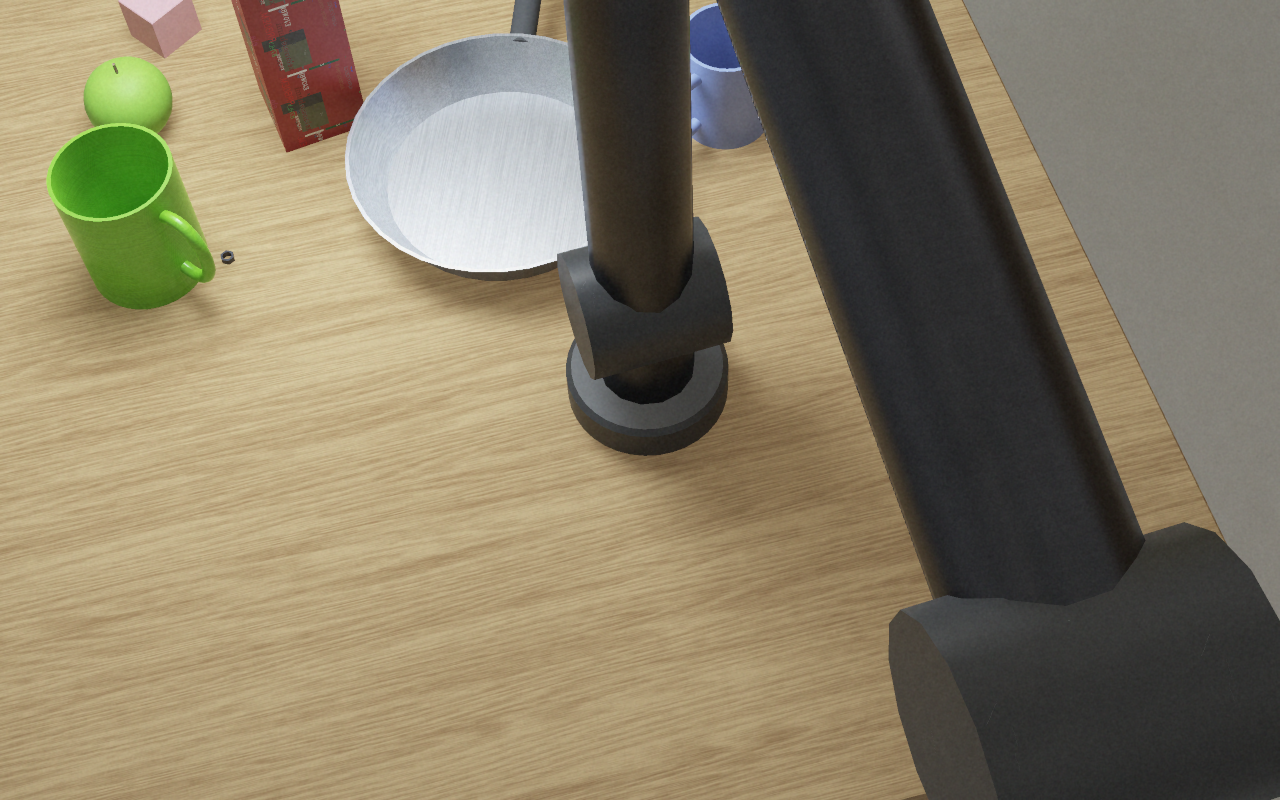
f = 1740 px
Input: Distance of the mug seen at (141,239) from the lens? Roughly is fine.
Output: 1.3m.
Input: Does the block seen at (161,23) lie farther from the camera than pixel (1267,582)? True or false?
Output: False.
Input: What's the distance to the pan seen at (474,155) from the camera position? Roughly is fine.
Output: 1.4m.
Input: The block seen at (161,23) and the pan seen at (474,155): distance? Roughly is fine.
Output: 0.3m.
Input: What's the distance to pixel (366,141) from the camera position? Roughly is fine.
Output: 1.4m.
